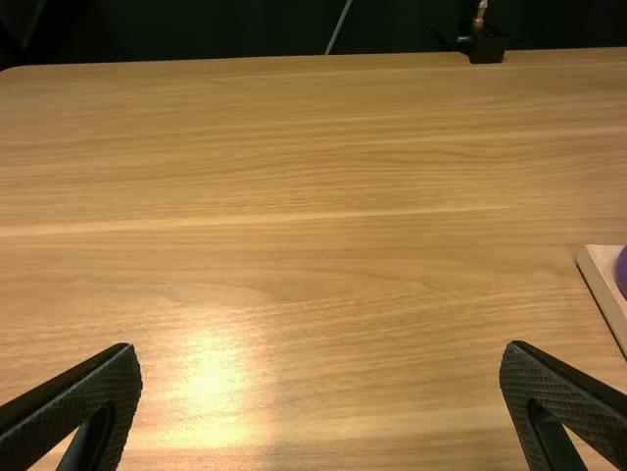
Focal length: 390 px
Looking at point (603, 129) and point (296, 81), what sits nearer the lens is point (603, 129).
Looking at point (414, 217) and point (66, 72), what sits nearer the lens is point (414, 217).
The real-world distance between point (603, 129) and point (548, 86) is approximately 11 cm.
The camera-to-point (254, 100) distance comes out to 46 cm.
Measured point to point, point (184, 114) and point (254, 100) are 8 cm apart.
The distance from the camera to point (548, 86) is 48 cm.
